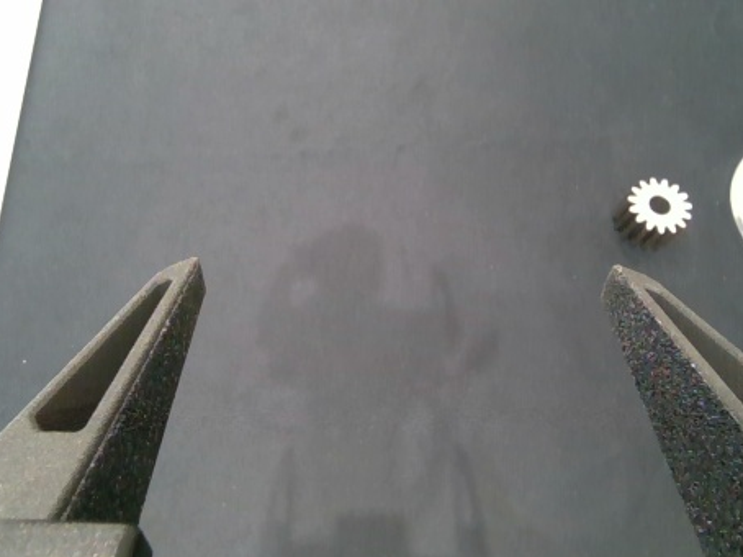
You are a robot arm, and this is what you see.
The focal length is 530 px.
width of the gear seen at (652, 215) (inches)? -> About 1.5 inches.
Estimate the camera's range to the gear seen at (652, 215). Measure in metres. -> 0.356 metres.
